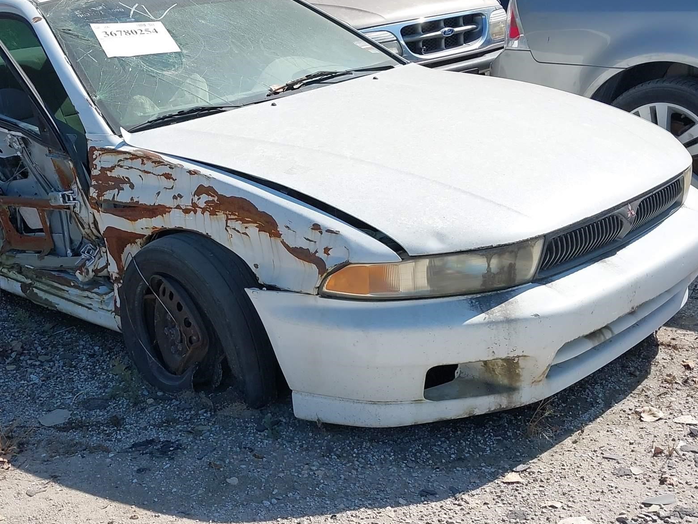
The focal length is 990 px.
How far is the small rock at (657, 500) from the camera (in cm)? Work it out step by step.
Opposite edges: (642, 503), (676, 497)
True span: about 10.5 cm
Span in pixels = sqrt((676 - 642)^2 + (503 - 497)^2) = 35 px
Depth = focal length * true span / span in pixels = 990 * 10.5 / 35 = 297.0 cm
